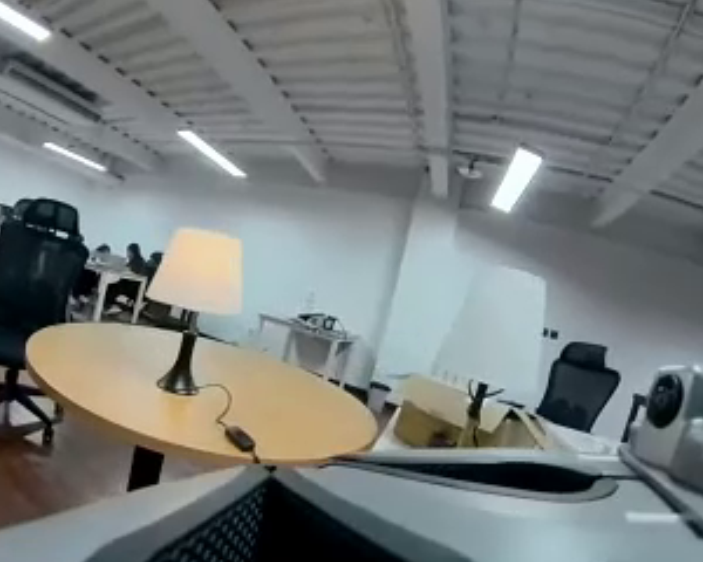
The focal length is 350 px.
**Could you tell me how far apart the surface at (165, 162) and the surface at (69, 90) really are?**
About 2.3 m.

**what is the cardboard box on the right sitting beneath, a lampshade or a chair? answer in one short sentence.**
the cardboard box is beneath a white lampshade.

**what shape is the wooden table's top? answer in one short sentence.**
the wooden table's top is round.

**Distance, the surface at (486, 108) to the lamp seen at (198, 284)?**
Around 3.2 m, point to point.

**the surface at (33, 122) or the lamp seen at (198, 284) nearer to camera**
The lamp seen at (198, 284), I think.

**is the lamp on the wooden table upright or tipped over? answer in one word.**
upright

